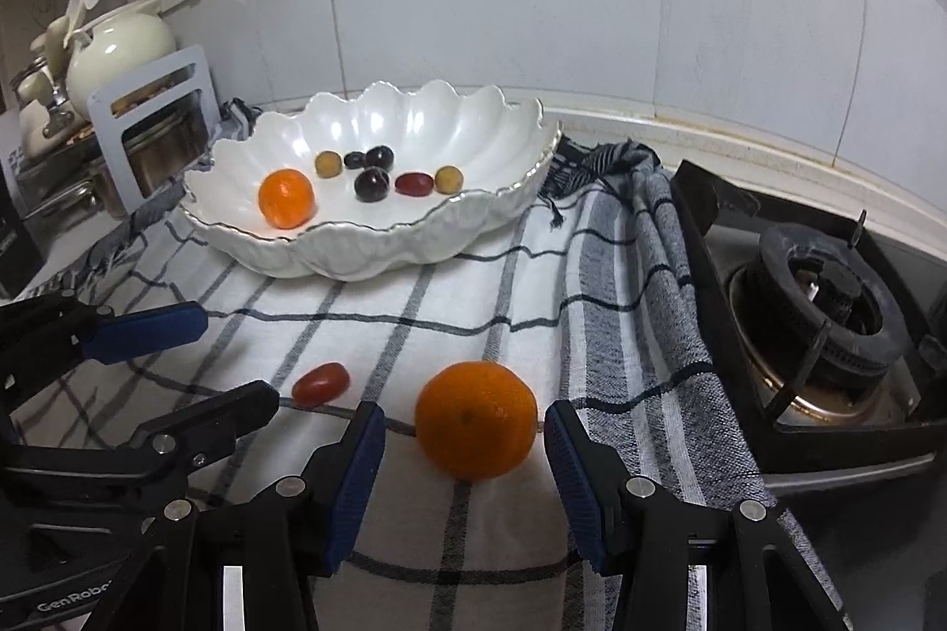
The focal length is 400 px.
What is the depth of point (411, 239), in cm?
19.2
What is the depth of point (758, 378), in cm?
16.7
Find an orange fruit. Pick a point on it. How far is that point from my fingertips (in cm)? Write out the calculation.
Where the fingertips would meet: pixel (468, 411), depth: about 12.9 cm
Orange fruit: pixel (475, 413), depth: about 13.8 cm
Forward = object depth - fingertip depth = 13.8 - 12.9 = 0.9 cm
Right of the fingertips: about 0.2 cm
Down from the fingertips: about 0.3 cm
Total distance = sqrt(forward^2 + right^2 + down^2) = sqrt(0.9^2 + 0.2^2 + 0.3^2) = 1.0 cm
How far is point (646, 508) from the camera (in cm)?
6.4
